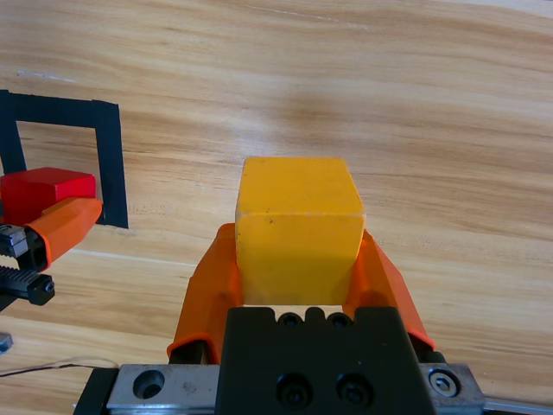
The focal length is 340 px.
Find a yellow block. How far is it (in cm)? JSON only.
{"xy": [300, 215], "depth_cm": 10.2}
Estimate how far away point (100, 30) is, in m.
0.225
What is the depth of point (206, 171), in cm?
26.1
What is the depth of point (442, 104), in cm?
22.9
